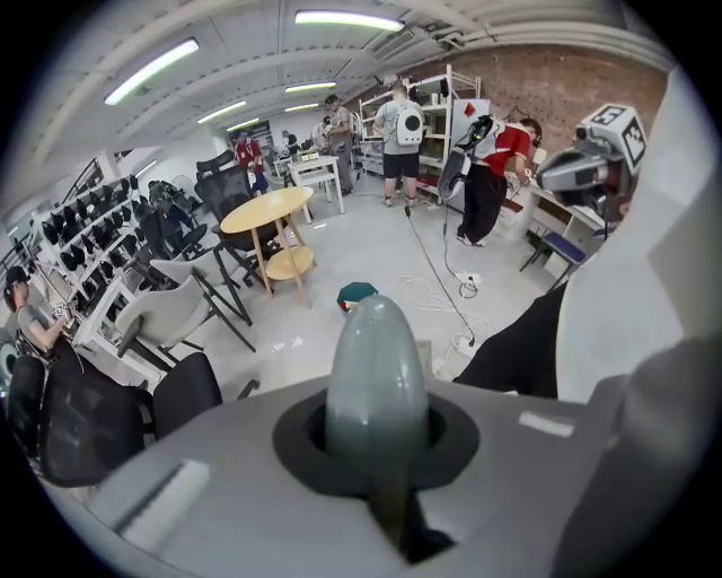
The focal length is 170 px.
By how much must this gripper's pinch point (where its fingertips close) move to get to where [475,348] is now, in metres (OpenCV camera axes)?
(0.645, 0.313, 0.756)

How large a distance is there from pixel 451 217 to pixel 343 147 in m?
1.999

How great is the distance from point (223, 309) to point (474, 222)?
2.473m

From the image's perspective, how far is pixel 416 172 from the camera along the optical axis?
79.41 inches

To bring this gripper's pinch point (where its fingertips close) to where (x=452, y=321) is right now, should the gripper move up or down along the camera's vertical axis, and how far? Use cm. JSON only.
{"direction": "down", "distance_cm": 18.2}

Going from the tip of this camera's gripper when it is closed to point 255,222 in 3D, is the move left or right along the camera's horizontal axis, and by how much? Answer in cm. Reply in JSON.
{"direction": "left", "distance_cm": 53.6}

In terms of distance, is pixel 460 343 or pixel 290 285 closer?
pixel 460 343

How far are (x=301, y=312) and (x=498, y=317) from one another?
1424mm

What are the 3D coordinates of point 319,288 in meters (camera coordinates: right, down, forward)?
(-0.362, 0.020, 1.364)

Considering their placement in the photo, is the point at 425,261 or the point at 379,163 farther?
the point at 379,163

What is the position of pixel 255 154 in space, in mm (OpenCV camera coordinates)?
(-1866, -2270, 2196)

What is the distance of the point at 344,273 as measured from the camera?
1.462 meters

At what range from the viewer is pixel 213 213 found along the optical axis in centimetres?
113.2

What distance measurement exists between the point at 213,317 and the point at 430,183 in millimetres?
3434

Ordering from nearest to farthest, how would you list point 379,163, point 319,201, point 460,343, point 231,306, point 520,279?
point 460,343 < point 231,306 < point 520,279 < point 319,201 < point 379,163

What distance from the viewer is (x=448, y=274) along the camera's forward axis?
4.414 ft

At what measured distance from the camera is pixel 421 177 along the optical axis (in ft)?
8.880

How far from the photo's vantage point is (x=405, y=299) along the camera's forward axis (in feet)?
3.976

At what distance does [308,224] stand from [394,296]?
65.63 inches

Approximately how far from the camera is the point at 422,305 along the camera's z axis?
1.165 m

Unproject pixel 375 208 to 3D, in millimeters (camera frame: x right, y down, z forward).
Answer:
(162, -1155, 2398)

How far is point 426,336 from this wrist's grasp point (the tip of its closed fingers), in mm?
1004

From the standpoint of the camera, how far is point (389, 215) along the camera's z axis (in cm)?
218.8

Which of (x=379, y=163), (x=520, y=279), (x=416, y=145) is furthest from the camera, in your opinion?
(x=379, y=163)

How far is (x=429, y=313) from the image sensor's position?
1114 mm

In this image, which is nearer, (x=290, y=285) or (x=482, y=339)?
(x=482, y=339)

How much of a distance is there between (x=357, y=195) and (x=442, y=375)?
9.835 ft
